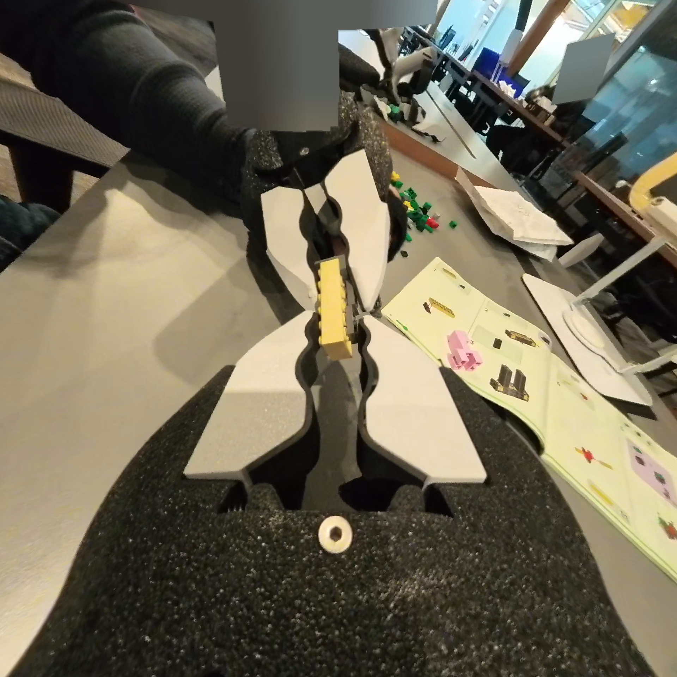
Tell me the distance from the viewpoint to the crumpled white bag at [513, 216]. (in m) Roughly 0.509 meters.
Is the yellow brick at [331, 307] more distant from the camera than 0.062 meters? yep
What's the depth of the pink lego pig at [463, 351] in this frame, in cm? I'd say 26.1 centimeters.
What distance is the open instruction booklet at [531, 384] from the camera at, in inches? It's roughly 11.0 inches from the lens.
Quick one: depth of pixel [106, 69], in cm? It's roughly 20.7 centimeters from the lens.
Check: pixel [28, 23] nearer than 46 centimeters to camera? yep
